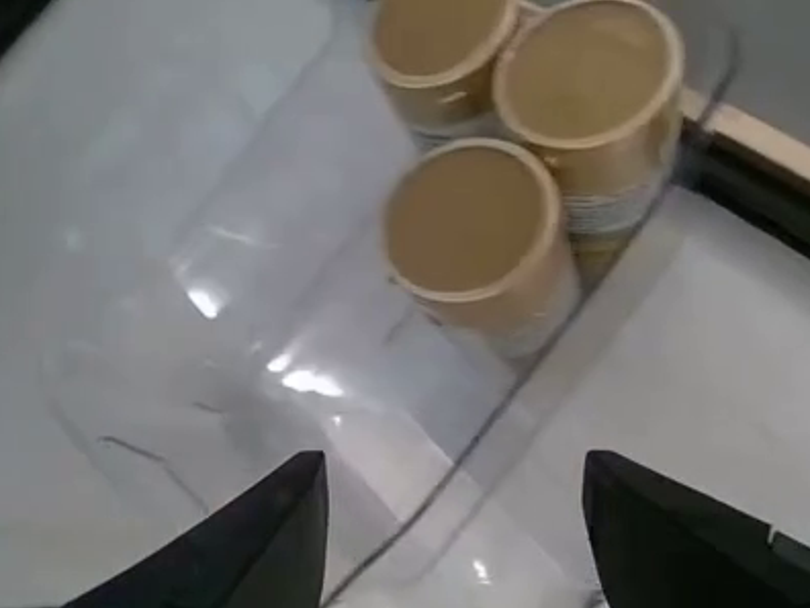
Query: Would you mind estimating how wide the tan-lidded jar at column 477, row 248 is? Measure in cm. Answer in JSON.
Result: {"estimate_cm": 7.3}
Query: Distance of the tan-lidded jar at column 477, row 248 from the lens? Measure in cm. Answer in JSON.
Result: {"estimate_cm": 21.0}
